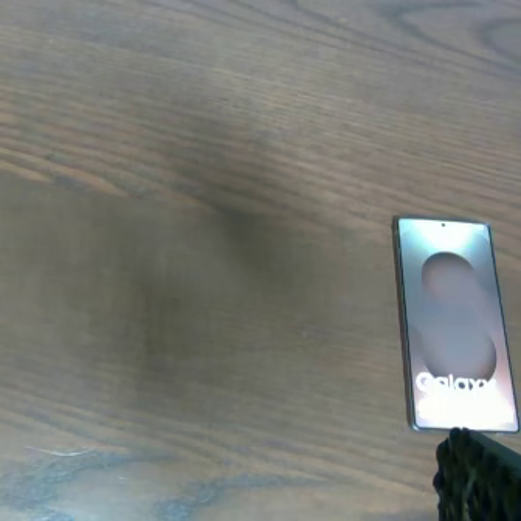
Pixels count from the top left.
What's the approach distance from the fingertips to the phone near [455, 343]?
~24.5 centimeters.
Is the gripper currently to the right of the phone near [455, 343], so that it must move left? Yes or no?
No.
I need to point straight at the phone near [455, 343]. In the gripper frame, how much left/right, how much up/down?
18.9 centimeters to the right / 13.5 centimeters down.
